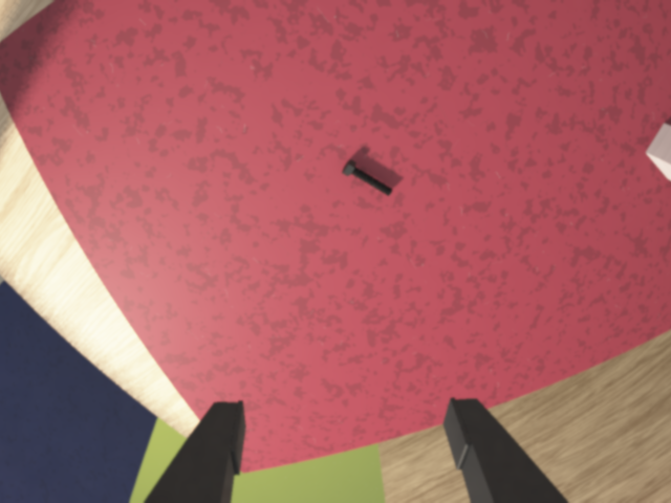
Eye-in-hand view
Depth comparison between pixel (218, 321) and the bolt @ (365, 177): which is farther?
pixel (218, 321)
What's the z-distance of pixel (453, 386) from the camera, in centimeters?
about 37.3 centimeters
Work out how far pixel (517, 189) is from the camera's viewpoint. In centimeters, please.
about 29.4 centimeters
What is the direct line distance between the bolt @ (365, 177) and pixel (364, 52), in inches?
about 3.1 inches
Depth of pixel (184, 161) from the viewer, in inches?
about 10.8 inches
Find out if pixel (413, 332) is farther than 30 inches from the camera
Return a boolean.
false
